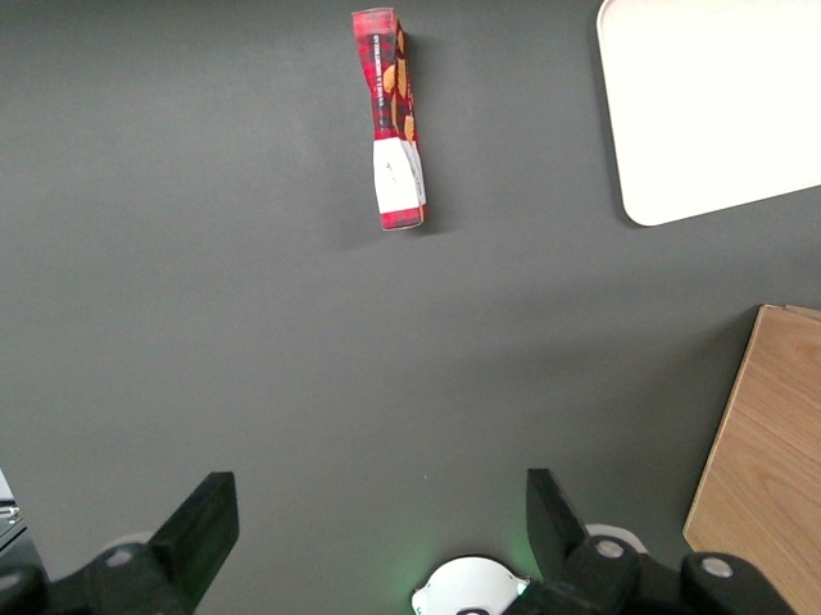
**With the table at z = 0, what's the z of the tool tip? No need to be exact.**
~49cm.

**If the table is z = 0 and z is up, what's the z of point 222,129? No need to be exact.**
~0cm.

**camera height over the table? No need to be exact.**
~63cm.

